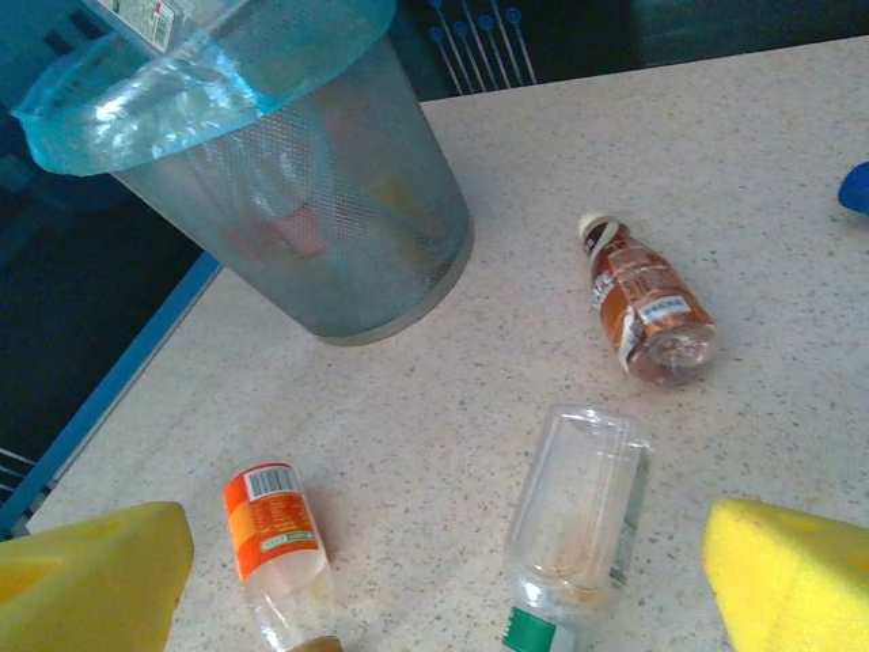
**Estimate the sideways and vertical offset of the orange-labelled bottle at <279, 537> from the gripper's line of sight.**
I'd say 10.8cm left and 20.9cm down.

